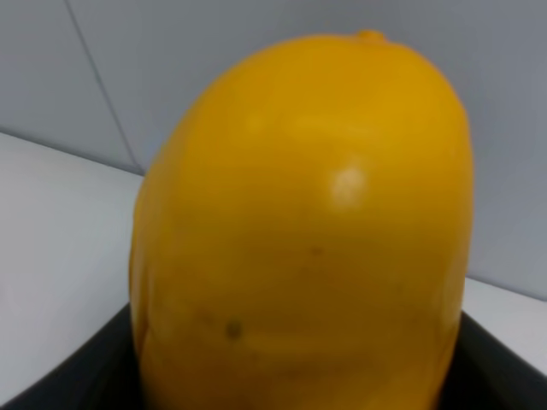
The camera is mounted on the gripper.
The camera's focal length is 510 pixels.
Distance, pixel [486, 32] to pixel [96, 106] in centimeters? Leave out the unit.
29.8

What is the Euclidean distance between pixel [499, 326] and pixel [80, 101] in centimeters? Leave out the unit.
36.0

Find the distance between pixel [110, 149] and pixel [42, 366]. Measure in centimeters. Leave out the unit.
19.1

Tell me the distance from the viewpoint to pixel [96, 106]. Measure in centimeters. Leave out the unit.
41.5

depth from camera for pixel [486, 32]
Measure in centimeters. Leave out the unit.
23.3

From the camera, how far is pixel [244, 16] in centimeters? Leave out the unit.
28.2

